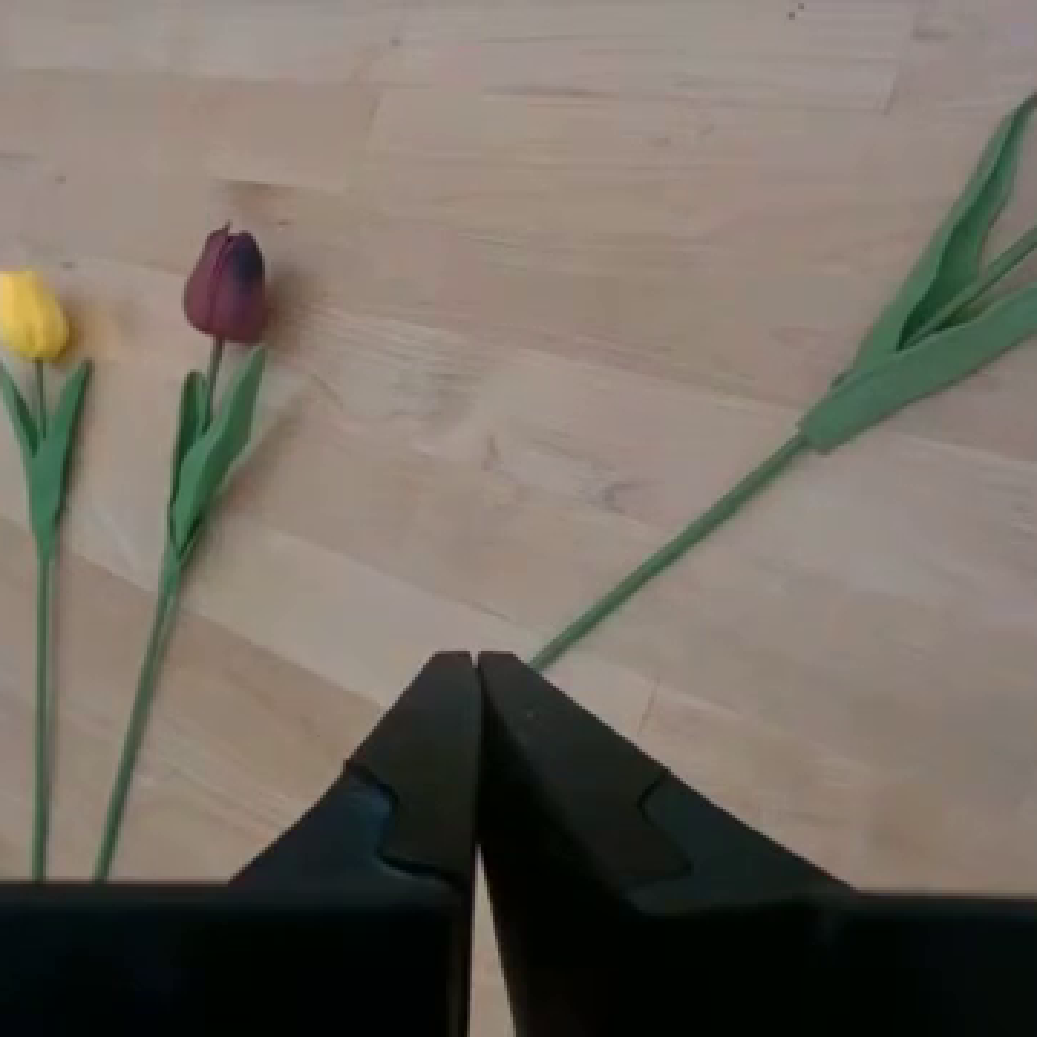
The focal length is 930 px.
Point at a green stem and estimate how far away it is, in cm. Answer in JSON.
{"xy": [787, 450], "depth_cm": 28.8}
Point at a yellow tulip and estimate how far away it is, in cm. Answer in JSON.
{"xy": [27, 312], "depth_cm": 44.6}
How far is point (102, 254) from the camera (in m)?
0.464
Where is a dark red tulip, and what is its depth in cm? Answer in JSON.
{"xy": [226, 289], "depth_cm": 37.7}
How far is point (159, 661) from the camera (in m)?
0.407
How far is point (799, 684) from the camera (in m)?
0.278
